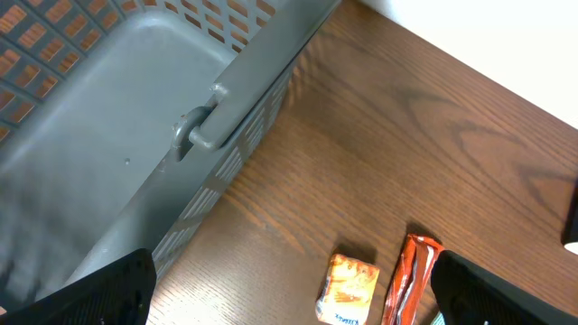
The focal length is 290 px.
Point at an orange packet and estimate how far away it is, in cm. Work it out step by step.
Position in the image: (344, 301)
Edge pixels: (325, 286), (370, 301)
Size in the image = sqrt((370 - 325)^2 + (301 - 286)^2) = 47 px
Real size ≈ 5.3 cm
Depth = focal length * real size / size in the image = 290 * 5.3 / 47 = 32.7 cm
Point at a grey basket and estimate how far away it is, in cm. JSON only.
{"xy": [139, 108], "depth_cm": 33.4}
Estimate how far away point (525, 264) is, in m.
0.372
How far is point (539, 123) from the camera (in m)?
0.412
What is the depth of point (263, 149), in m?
0.382
